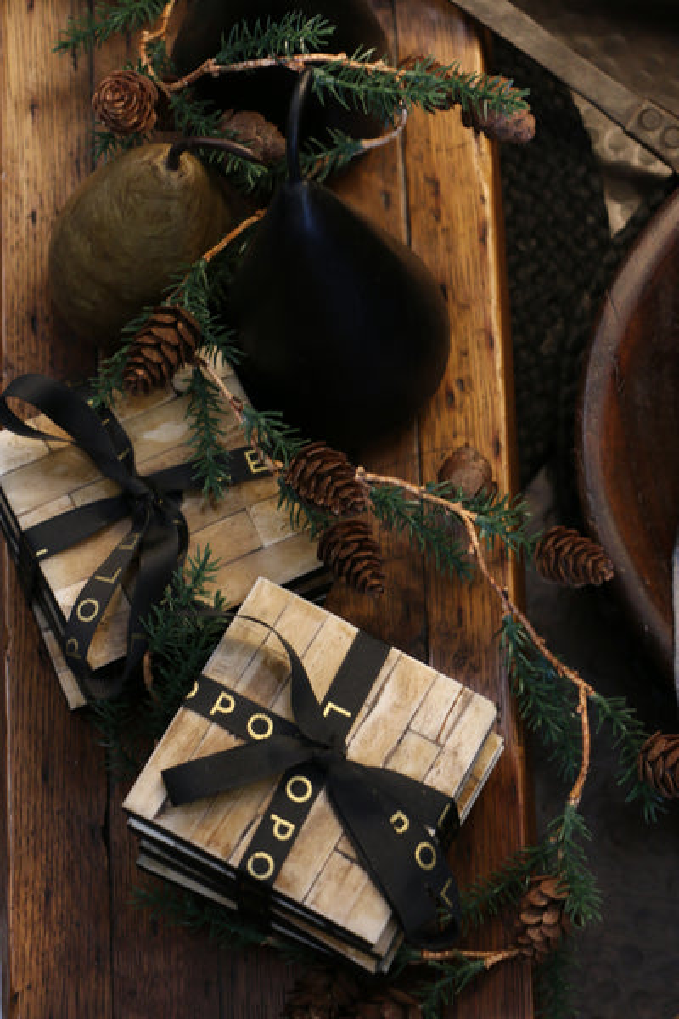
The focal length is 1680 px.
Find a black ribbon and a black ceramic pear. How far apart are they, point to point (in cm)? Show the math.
Black ribbon: pixel (350, 790), depth ~ 55.1 cm
Black ceramic pear: pixel (335, 316), depth ~ 57.2 cm
Difference across the image ~ 15.8 cm
Depth difference = 57.2 - 55.1 = 2.1 cm
Total distance = sqrt(difference across the image**2 + depth difference**2) = sqrt(15.8**2 + 2.1**2) = 15.9 cm
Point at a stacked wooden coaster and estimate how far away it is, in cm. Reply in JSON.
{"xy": [294, 807], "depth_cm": 55.4}
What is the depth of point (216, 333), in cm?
61.0
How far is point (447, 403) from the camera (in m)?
0.641
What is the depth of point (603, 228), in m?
0.767
